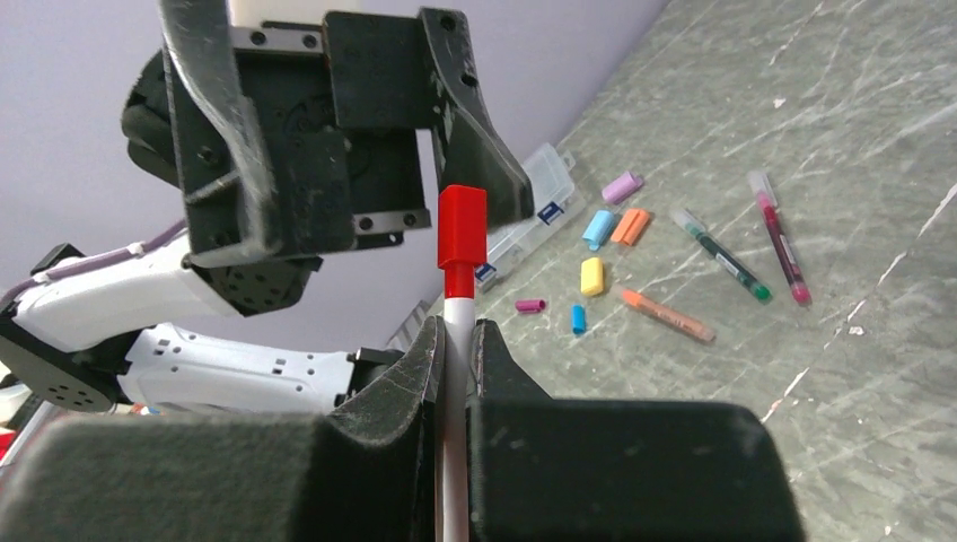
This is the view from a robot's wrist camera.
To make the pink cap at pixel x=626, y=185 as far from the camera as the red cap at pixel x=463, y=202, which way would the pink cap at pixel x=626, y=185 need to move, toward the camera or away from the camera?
toward the camera

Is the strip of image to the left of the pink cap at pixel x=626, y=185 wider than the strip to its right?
yes

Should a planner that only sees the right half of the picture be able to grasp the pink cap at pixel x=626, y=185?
yes

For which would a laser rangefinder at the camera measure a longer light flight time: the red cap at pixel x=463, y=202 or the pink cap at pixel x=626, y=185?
the pink cap

